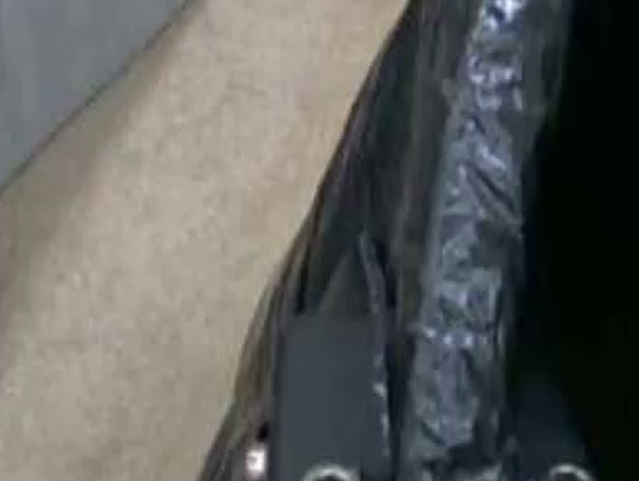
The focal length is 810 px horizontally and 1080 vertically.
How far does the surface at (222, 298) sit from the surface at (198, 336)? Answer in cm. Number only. 2.8
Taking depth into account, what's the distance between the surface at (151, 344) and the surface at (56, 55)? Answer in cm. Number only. 17.7
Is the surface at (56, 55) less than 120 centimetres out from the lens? yes
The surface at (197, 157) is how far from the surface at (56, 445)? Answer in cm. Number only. 20.0
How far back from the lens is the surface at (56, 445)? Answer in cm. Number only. 48.9
